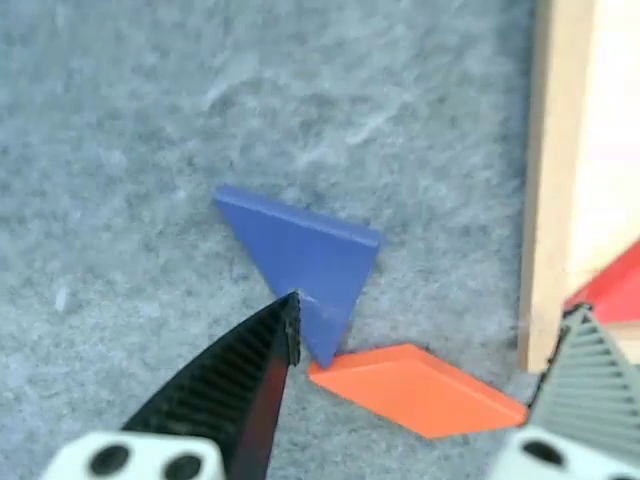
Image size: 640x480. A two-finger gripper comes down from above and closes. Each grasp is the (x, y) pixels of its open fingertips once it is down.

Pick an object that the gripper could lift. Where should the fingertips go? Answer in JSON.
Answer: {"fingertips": [[348, 416], [359, 185]]}

